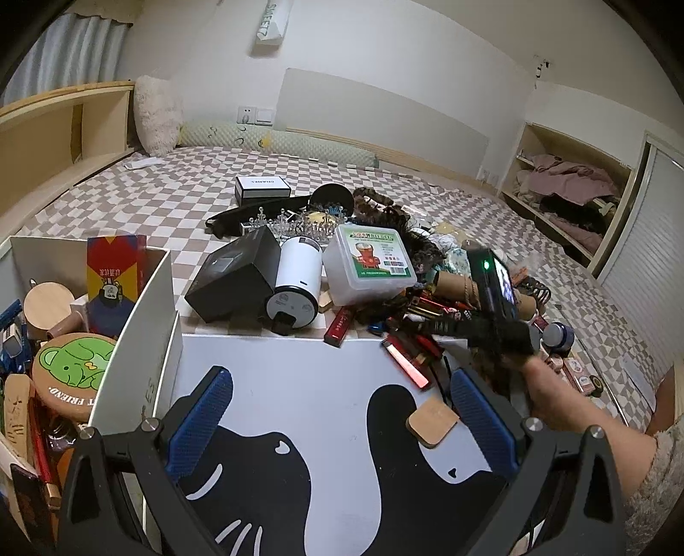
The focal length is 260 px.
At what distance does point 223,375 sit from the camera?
10.1cm

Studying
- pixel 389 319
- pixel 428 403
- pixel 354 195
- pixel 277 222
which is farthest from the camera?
pixel 354 195

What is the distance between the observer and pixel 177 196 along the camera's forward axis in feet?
1.665

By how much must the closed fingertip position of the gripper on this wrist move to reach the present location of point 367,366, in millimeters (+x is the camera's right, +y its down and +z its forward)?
(32, 48, 159)

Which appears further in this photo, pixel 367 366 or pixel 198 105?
pixel 198 105

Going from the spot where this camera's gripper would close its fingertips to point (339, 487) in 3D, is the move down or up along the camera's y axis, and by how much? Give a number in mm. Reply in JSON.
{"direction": "down", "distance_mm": 125}

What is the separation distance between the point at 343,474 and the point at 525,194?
1.705 m

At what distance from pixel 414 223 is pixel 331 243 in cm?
32.8

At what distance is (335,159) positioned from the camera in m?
1.014

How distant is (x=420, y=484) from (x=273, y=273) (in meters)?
0.265

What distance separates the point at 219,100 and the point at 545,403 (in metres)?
1.396

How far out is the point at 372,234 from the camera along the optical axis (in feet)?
1.120

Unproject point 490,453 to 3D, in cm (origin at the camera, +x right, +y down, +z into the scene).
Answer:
(5.2, 5.5, 6.6)

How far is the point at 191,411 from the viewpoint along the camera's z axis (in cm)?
7.4

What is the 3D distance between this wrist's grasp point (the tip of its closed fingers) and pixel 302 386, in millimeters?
138

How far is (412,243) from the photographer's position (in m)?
0.424

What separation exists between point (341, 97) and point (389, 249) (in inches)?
40.98

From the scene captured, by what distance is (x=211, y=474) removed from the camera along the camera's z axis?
0.156 metres

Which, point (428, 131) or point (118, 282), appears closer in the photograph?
point (118, 282)

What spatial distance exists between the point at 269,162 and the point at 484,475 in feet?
3.346

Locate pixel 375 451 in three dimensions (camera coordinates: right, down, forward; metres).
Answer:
(0.033, 0.144, 0.208)

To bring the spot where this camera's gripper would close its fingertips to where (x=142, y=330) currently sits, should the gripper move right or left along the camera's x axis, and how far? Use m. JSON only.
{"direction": "left", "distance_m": 0.132}

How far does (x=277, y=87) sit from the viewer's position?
875 millimetres

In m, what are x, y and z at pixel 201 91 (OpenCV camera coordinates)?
(-0.617, -0.911, 0.797)

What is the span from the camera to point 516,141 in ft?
3.832

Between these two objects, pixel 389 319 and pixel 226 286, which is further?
pixel 389 319

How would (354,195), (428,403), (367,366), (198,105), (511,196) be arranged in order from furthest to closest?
(511,196), (198,105), (354,195), (367,366), (428,403)
